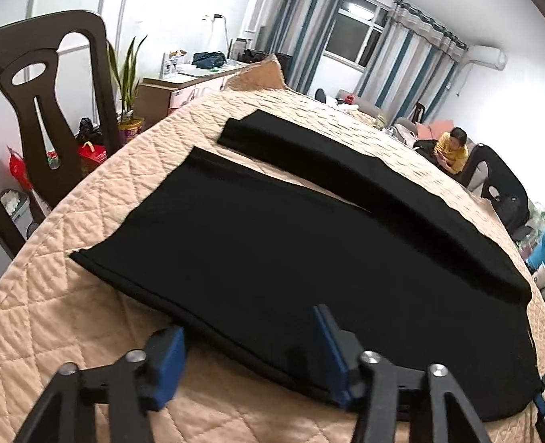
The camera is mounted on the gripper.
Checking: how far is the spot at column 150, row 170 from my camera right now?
19.2 cm
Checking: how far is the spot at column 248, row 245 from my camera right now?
16.1 cm
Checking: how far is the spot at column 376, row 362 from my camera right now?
7.0 cm
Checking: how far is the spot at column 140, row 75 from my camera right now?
134.8 cm
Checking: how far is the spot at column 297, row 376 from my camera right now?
10.8 cm
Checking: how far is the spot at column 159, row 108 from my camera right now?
143.1 cm
